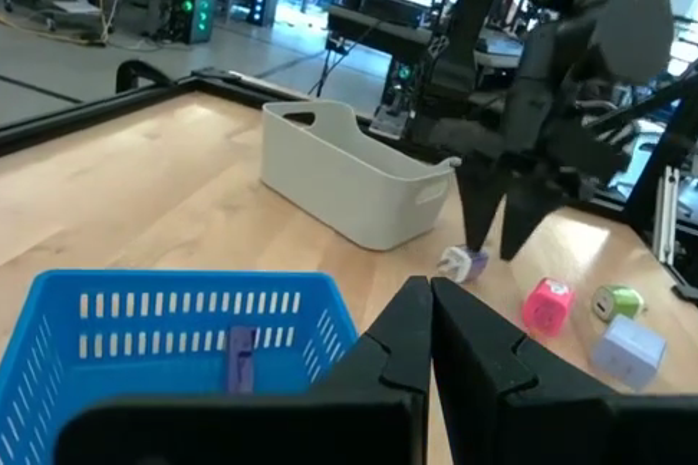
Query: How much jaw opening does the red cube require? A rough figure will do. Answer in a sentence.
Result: The red cube measures 35 mm across.
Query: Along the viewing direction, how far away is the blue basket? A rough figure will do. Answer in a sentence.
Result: From the look of it, the blue basket is 252 mm from the camera.
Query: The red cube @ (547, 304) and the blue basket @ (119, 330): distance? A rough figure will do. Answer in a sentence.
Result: A straight line from the red cube @ (547, 304) to the blue basket @ (119, 330) would be 319 mm long.
